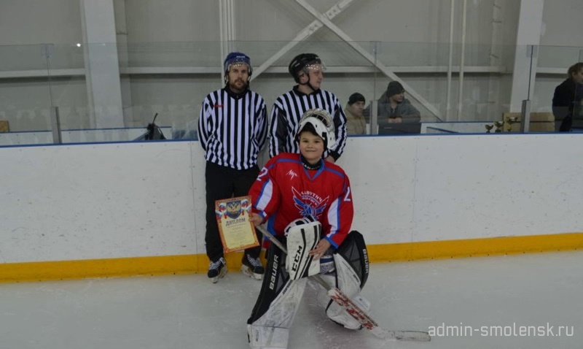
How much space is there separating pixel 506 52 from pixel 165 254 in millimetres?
4571

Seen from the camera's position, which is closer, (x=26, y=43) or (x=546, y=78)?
(x=546, y=78)

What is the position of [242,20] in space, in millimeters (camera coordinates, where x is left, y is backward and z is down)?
(571, -5598, -1781)

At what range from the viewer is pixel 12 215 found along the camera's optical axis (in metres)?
2.54

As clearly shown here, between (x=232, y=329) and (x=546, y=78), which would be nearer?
(x=232, y=329)

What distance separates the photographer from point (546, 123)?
3078 millimetres

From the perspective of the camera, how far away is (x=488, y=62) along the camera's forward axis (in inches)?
212

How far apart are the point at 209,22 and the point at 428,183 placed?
3688mm

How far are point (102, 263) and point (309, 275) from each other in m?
1.34

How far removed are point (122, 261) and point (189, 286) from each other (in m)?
0.42

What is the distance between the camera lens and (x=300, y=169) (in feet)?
6.54

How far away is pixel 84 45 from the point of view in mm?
3105

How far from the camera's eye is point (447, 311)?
2.25 metres

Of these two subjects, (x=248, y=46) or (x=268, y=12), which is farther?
(x=268, y=12)

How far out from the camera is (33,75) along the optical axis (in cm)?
283

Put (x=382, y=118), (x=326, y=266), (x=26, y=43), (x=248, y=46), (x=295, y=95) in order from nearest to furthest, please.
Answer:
1. (x=326, y=266)
2. (x=295, y=95)
3. (x=382, y=118)
4. (x=248, y=46)
5. (x=26, y=43)

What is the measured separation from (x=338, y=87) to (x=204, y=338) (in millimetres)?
1936

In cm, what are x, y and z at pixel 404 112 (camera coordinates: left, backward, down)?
(-69, -297, -38)

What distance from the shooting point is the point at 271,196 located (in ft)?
6.59

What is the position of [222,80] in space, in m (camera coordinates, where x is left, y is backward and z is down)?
(0.48, -3.36, -0.65)

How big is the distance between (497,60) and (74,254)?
4.82 metres

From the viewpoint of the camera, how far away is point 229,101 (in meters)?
2.46

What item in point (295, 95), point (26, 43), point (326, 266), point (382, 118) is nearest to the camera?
point (326, 266)
